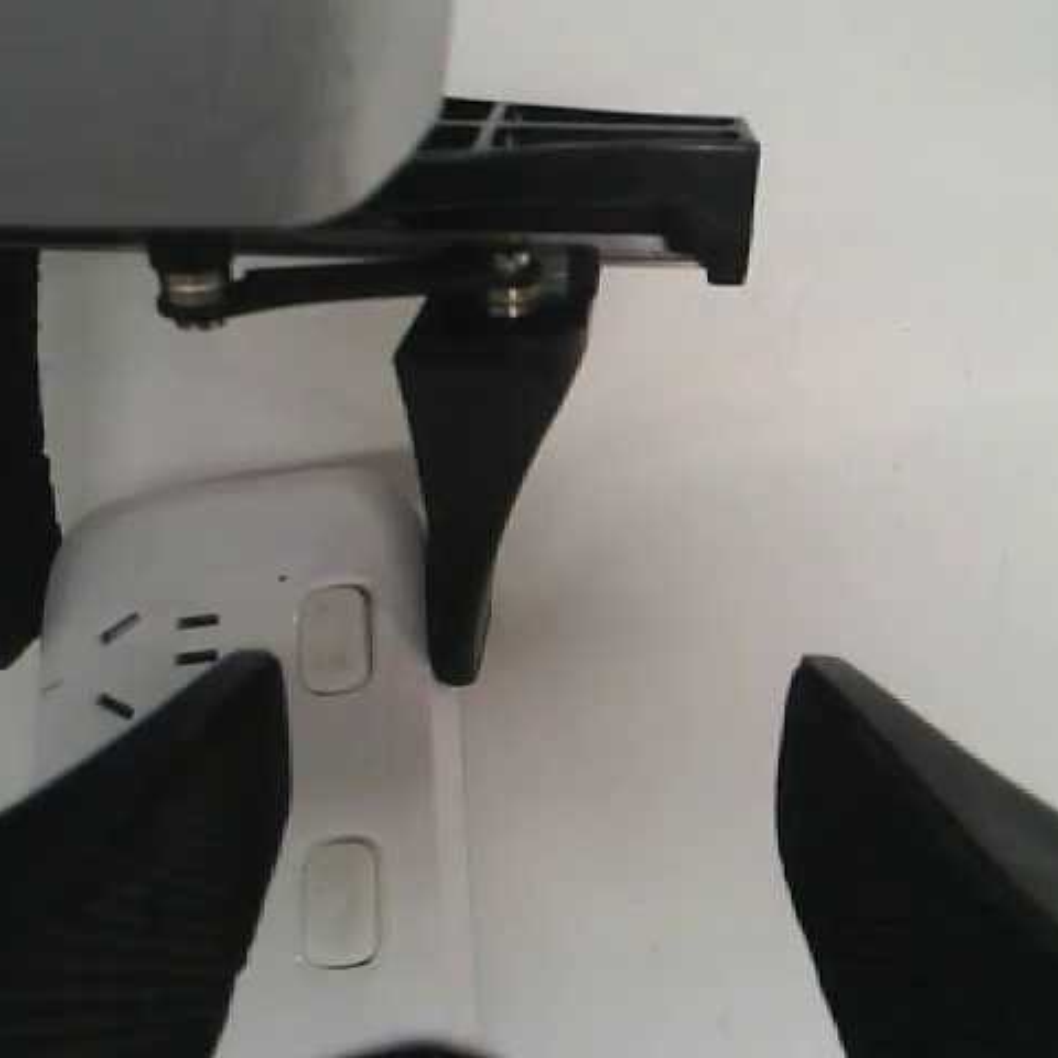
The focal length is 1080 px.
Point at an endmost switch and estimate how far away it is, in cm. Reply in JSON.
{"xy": [342, 869], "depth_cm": 17.7}
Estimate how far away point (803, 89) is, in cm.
24.4
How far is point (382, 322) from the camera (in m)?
0.240
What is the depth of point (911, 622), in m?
0.204
